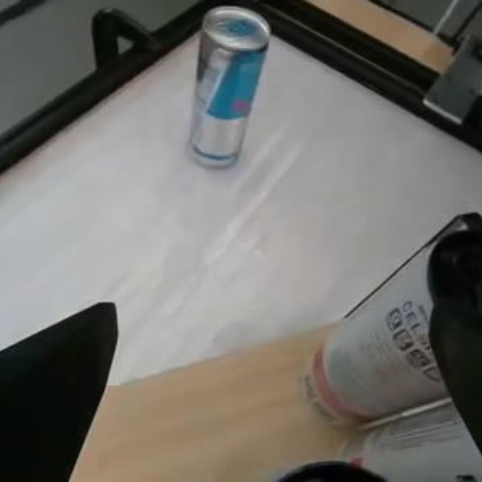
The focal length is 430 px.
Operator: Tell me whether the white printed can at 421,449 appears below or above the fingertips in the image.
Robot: below
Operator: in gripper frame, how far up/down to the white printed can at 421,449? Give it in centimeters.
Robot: down: 8.3
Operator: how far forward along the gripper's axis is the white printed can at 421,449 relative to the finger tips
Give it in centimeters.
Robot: 4.0
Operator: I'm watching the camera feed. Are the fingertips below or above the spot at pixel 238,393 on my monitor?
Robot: above
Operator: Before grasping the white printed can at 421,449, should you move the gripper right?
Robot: yes
